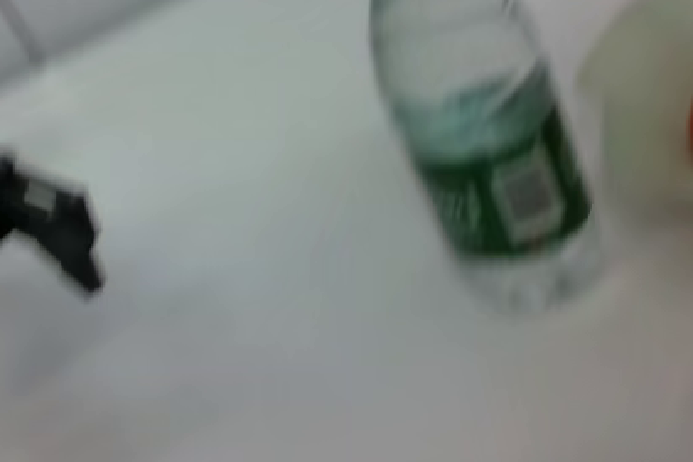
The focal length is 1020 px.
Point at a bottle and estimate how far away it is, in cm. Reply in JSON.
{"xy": [464, 80], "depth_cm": 34.9}
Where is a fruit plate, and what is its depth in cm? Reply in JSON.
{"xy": [643, 68], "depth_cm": 43.7}
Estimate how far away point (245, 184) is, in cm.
57.0
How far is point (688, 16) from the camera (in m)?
0.454
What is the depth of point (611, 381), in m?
0.359
